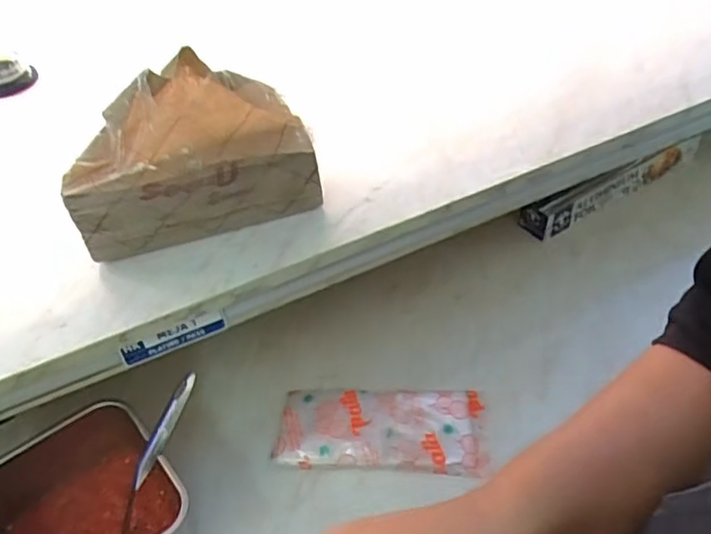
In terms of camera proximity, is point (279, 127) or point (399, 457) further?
point (399, 457)

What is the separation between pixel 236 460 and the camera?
2.151ft

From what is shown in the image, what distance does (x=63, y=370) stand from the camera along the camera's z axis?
524mm

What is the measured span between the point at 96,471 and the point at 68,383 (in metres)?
0.123

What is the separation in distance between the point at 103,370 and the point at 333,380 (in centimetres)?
26.9

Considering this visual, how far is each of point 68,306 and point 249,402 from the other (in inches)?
8.99

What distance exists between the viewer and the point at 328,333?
0.736 meters

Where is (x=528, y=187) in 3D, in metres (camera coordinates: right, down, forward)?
(0.186, -0.086, 0.682)

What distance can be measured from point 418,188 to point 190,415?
0.332 metres

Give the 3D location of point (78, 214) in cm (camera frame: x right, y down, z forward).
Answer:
(-23.2, -4.4, 53.3)

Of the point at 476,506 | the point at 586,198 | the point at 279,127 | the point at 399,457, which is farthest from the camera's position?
the point at 586,198

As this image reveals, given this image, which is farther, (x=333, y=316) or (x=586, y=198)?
(x=586, y=198)

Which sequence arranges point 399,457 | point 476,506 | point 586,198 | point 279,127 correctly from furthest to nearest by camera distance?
1. point 586,198
2. point 399,457
3. point 279,127
4. point 476,506

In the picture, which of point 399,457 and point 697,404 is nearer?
point 697,404

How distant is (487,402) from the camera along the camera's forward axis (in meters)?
0.700

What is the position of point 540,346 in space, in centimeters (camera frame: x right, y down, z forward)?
(22.5, 9.7, 77.2)

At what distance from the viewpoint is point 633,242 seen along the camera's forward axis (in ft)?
3.016

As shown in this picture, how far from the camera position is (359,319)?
2.465 feet

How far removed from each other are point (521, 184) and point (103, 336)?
435mm

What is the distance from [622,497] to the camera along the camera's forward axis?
1.045ft

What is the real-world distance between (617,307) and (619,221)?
172 millimetres

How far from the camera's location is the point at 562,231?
877 mm

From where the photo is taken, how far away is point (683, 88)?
71.8 centimetres
